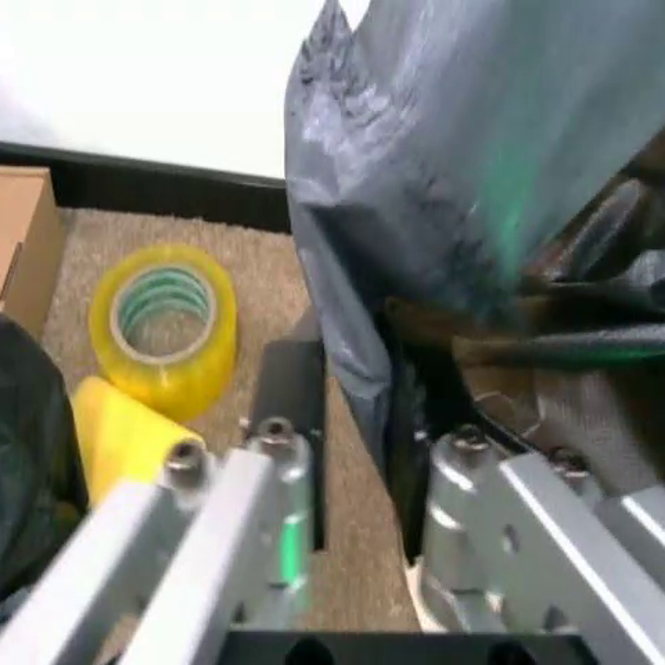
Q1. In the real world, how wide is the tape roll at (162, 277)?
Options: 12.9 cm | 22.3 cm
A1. 12.9 cm

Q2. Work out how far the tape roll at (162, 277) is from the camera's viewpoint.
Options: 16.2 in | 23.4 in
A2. 16.2 in

